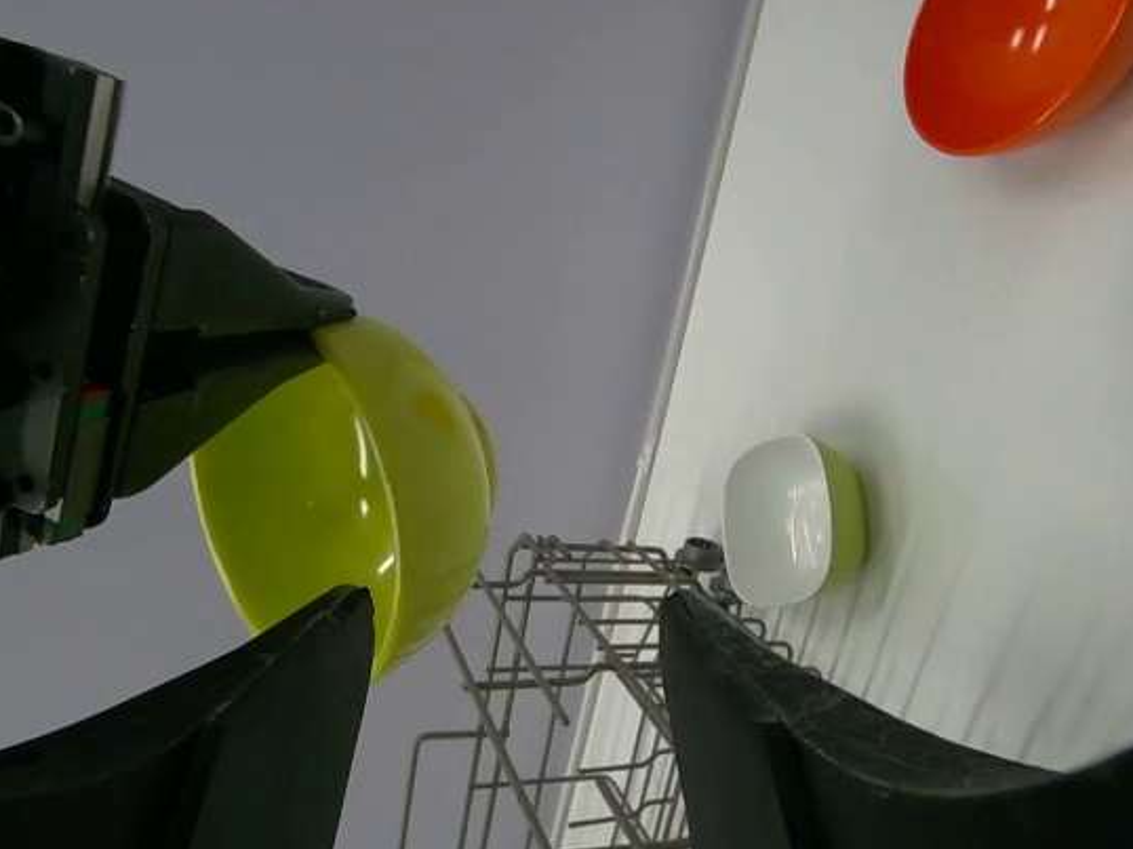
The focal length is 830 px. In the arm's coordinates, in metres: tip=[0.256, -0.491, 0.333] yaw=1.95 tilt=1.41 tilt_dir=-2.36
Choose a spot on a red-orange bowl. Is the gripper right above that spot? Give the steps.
Red-orange bowl: at (1030, 53)
Spot straight below the gripper: right of the picture
Error right in the picture ≈ -0.063 m
Error up in the picture ≈ 0.265 m
Picture right, in the arm's axes = (cos(yaw), sin(yaw)) = (cos(1.95), sin(1.95)) = (-0.370, 0.929)
Picture up, in the arm's axes = (-sin(yaw), cos(yaw)) = (-0.929, -0.370)
Move = error right × picture right + error up × picture up = -0.063 × (-0.370, 0.929) + 0.265 × (-0.929, -0.370) = (-0.223, -0.157) m
Target = tip + move = (0.256, -0.491) + (-0.223, -0.157) = (0.033, -0.648) m
Length of the move = √((-0.223)² + (-0.157)²) = 0.273 m
Lined up (within 0.02 m)? 0.273 ≥ 0.02, so no
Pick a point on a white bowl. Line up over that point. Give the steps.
White bowl: at (788, 517)
Spot straight below the gripper: right of the picture
Error right in the picture ≈ -0.281 m
Error up in the picture ≈ 0.097 m
Picture right, in the arm's axes = (cos(yaw), sin(yaw)) = (cos(1.95), sin(1.95)) = (-0.370, 0.929)
Picture up, in the arm's axes = (-sin(yaw), cos(yaw)) = (-0.929, -0.370)
Move = error right × picture right + error up × picture up = -0.281 × (-0.370, 0.929) + 0.097 × (-0.929, -0.370) = (0.014, -0.297) m
Target = tip + move = (0.256, -0.491) + (0.014, -0.297) = (0.270, -0.788) m
Length of the move = √(0.014² + (-0.297)²) = 0.297 m
Lined up to begin with (within 0.02 m)? 0.297 ≥ 0.02, so no
